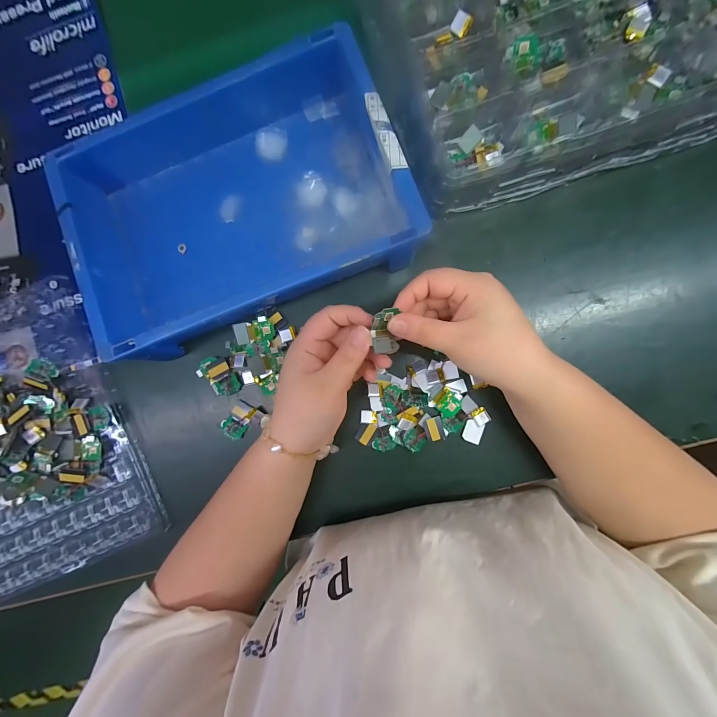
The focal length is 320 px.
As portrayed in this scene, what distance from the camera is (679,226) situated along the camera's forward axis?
0.319 metres

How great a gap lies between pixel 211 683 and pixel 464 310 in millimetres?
297

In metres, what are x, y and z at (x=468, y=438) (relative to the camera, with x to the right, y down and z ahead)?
(0.109, 0.080, 0.320)

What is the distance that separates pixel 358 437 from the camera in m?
0.328

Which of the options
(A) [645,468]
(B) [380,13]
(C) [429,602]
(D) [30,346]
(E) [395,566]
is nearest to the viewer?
(C) [429,602]

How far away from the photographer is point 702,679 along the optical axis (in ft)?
0.502

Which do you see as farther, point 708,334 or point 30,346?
point 30,346

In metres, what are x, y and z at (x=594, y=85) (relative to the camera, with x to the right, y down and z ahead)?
(0.202, -0.233, 0.275)

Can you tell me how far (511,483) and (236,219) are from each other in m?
0.383

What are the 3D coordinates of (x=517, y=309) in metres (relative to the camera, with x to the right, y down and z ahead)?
(0.116, -0.035, 0.234)

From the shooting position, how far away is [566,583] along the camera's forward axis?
18.8 centimetres

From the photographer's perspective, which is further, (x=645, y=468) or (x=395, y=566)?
(x=645, y=468)

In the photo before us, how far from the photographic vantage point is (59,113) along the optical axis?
0.378 meters

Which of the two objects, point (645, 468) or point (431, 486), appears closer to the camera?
point (645, 468)

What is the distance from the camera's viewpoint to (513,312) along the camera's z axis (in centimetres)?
23.2

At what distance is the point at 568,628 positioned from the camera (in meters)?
0.167

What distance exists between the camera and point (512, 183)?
28.7cm

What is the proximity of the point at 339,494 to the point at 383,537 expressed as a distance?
86 millimetres

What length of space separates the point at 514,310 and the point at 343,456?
20.7cm

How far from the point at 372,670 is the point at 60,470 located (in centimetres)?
35.5

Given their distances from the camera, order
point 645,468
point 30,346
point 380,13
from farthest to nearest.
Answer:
point 30,346, point 380,13, point 645,468

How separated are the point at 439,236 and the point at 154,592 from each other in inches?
16.36

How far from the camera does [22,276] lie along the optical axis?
1.214 feet
